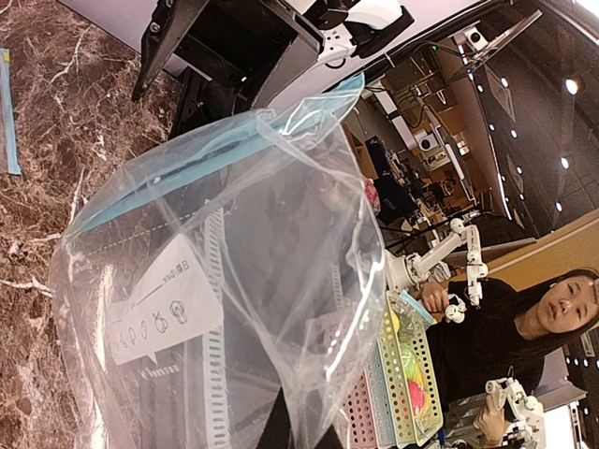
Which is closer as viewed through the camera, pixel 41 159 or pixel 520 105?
pixel 41 159

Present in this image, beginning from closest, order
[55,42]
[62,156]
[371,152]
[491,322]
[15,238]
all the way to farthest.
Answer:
[15,238] < [62,156] < [55,42] < [491,322] < [371,152]

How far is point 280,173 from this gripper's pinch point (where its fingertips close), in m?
0.072

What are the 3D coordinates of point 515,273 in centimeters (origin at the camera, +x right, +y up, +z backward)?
(152.2, -32.4, -180.3)

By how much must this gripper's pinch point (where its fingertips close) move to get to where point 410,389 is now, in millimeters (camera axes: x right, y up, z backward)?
(214, -244, -414)

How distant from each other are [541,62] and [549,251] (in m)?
2.910

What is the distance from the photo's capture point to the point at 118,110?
17.05 inches

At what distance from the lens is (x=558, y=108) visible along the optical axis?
2.879m

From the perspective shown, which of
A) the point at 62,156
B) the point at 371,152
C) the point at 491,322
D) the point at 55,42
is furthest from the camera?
the point at 371,152

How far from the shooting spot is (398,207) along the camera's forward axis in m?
3.673

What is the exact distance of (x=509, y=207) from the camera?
4.619 metres

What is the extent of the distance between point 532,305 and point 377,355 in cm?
65.4

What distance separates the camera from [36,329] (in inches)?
9.20

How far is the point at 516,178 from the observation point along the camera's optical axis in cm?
431.1

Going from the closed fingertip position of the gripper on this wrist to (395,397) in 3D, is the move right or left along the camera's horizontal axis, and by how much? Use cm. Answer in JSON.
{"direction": "right", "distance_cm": 17.8}

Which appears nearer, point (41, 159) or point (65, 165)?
point (41, 159)

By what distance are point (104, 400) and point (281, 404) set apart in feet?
0.547

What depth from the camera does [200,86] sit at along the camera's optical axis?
2.056 feet

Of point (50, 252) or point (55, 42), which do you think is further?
point (55, 42)

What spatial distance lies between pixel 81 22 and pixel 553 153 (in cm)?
490.0

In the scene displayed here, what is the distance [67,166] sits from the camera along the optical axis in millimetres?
332

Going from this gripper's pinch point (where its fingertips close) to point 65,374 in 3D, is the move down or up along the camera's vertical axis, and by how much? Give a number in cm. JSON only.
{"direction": "down", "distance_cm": 9.3}

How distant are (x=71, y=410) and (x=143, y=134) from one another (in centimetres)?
40.3

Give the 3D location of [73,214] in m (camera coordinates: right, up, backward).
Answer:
(-0.256, 0.013, -0.318)

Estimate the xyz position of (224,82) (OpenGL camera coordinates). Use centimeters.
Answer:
(-4.5, 9.5, -19.6)

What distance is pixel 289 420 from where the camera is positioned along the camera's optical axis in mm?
70

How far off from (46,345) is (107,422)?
13.8cm
